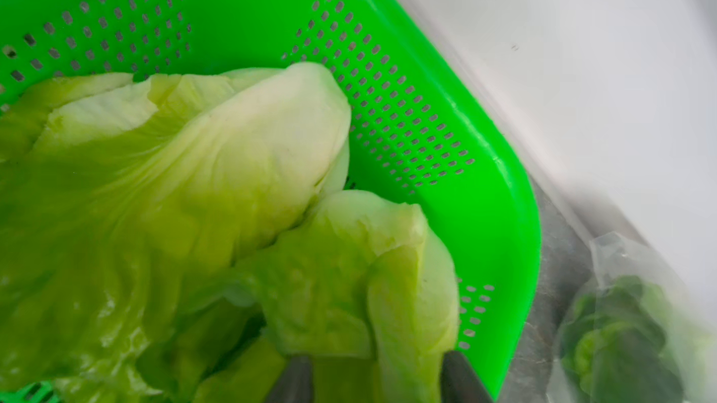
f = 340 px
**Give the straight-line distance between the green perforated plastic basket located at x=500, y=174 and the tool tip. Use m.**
approx. 0.154 metres

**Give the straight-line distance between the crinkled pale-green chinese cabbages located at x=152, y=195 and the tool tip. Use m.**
approx. 0.090 metres

